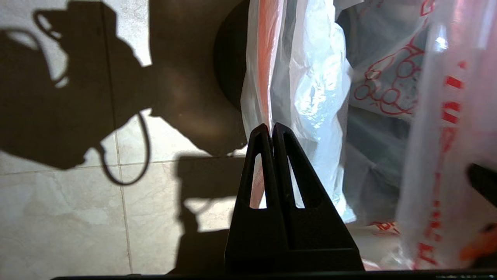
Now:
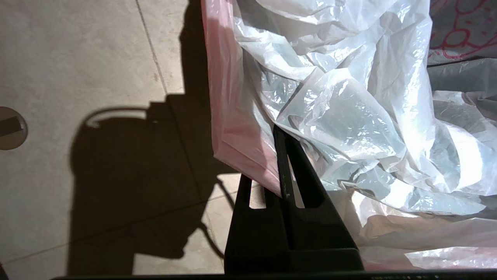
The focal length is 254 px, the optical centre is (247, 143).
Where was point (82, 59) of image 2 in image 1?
out of view
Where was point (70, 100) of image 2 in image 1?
out of view
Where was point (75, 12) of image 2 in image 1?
out of view
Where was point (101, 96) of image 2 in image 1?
[24, 29]
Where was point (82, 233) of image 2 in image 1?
out of view
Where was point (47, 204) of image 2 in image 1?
out of view
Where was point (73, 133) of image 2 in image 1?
out of view
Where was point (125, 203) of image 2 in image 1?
[30, 150]
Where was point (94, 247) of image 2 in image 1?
out of view
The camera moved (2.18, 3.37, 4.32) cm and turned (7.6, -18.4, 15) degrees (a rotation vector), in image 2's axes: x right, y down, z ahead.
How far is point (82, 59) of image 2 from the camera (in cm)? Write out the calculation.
Match in image 1: out of view, so can't triangulate
Depth ≈ 33.5 cm
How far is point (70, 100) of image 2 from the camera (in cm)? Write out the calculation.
Match in image 1: out of view, so can't triangulate
Depth ≈ 34.0 cm
